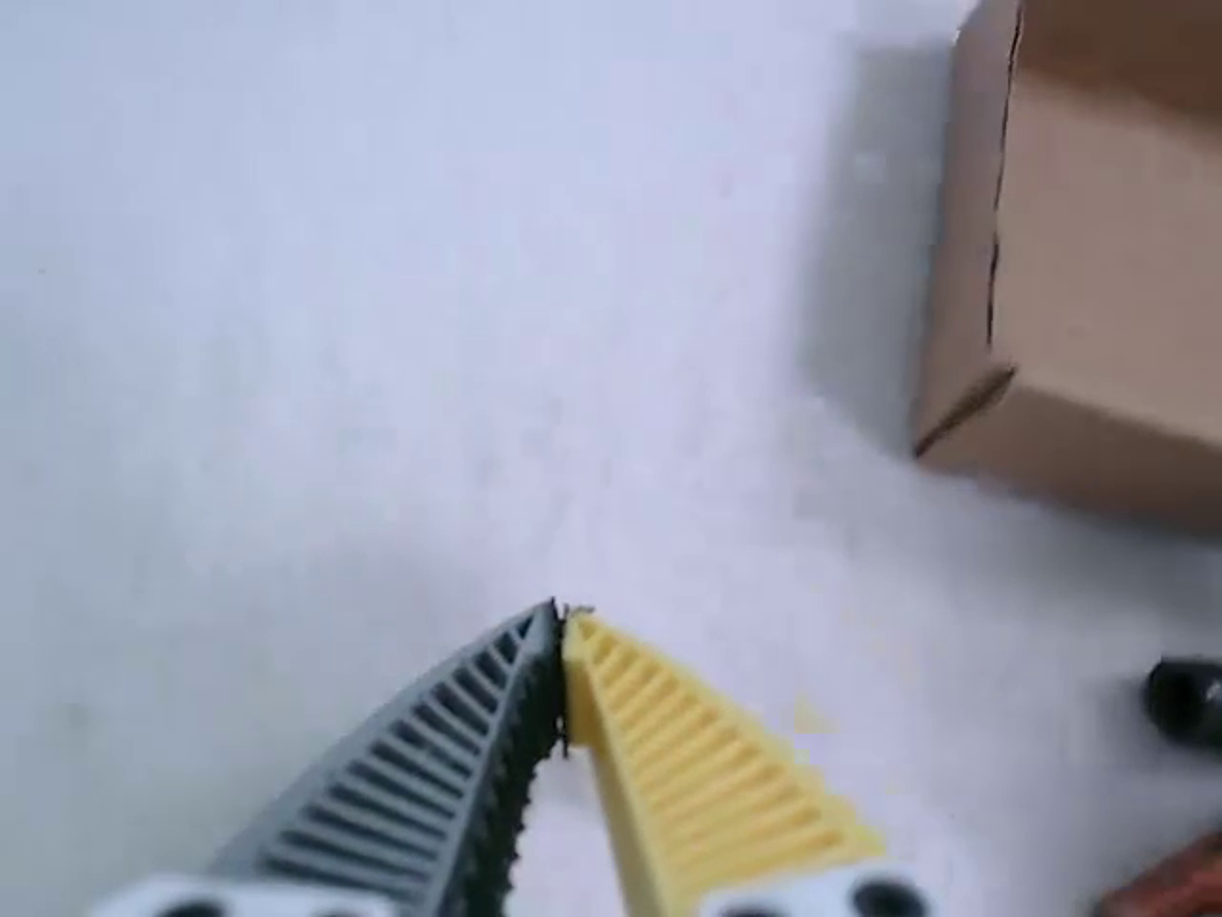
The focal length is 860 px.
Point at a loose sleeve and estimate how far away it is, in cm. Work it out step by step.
Position in the image: (1184, 698)
Edge pixels: (1181, 658), (1181, 746)
Apparent size = 746 - 658 = 88 px
Real size: about 1.8 cm
Distance = focal length * real size / apparent size = 860 * 1.8 / 88 = 17.6 cm
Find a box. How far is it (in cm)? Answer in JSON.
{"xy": [1070, 251], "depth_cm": 22.2}
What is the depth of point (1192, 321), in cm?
21.8
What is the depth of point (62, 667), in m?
0.157
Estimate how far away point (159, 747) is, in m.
0.154
